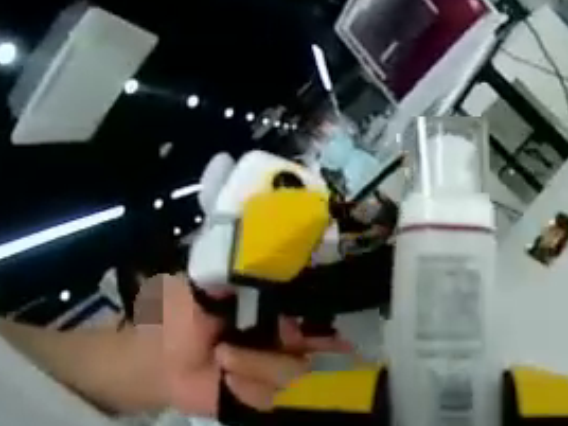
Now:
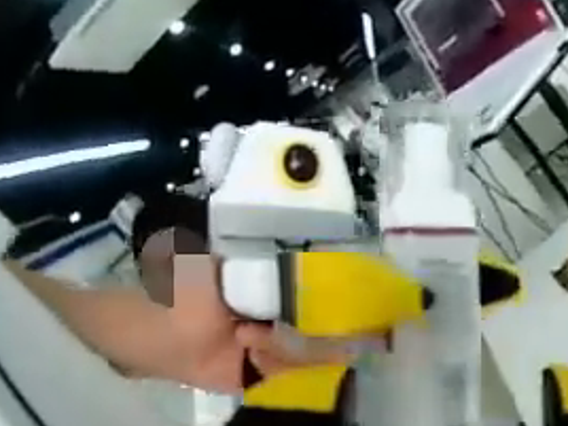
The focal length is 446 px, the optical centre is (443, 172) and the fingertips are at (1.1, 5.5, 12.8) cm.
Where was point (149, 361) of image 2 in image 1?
[131, 394]
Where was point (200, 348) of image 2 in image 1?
[183, 378]
